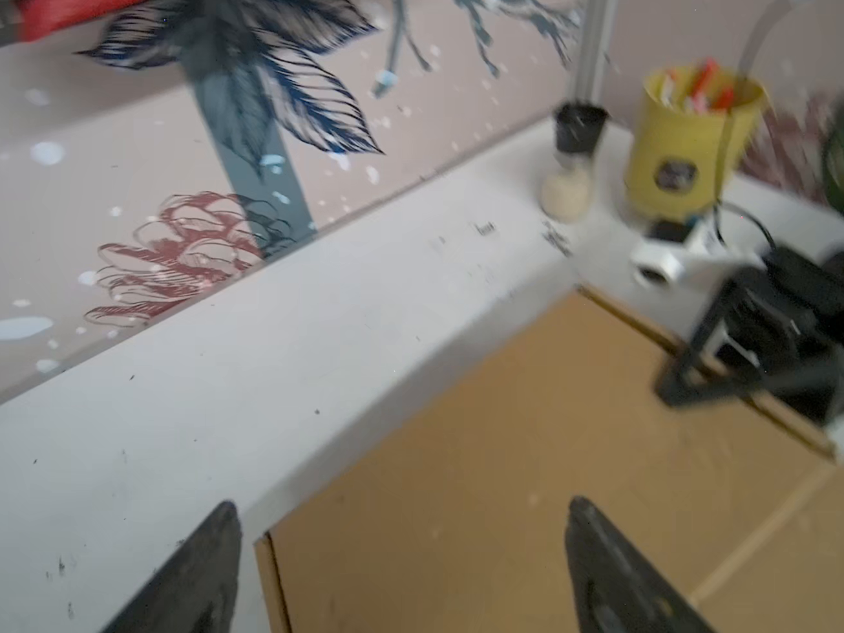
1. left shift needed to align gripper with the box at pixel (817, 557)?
no
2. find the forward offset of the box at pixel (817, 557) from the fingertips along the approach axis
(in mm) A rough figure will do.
~50 mm
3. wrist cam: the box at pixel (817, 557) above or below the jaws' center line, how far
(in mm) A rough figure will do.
96 mm down
